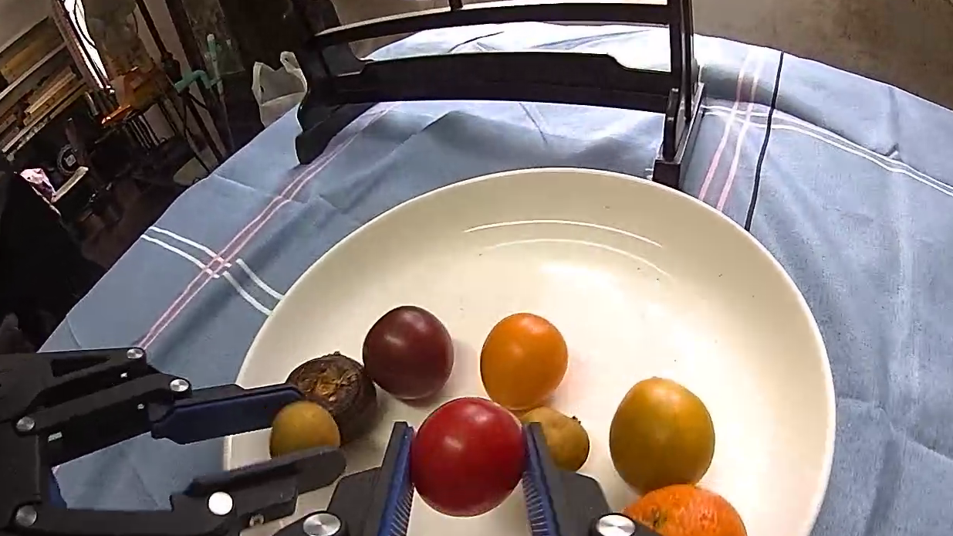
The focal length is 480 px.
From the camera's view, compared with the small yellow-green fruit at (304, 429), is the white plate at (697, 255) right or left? Right.
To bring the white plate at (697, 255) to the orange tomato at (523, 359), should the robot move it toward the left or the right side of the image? Left.
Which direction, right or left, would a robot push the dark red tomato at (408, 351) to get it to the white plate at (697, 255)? Right.
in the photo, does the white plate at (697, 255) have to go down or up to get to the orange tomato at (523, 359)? Down.
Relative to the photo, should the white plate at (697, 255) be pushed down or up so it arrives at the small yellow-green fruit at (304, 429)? Down.
